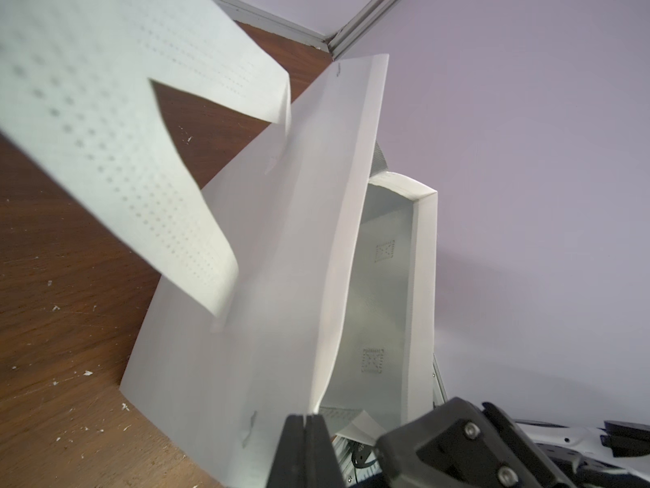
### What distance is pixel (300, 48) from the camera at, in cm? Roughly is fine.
62

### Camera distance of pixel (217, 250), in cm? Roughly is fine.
10

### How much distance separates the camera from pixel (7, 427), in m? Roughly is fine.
0.20

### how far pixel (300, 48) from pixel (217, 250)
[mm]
657

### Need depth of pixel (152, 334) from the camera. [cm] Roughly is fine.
25

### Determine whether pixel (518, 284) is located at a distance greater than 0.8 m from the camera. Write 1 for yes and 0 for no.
0

